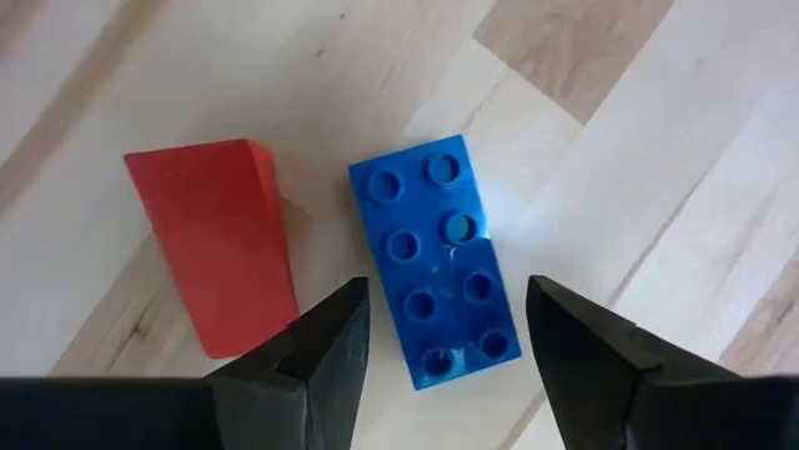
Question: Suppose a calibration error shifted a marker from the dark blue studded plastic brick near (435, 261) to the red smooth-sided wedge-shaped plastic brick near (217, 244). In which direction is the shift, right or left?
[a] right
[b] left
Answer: [b] left

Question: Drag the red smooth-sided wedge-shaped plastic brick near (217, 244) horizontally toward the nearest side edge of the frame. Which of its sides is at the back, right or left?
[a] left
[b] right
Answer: [b] right

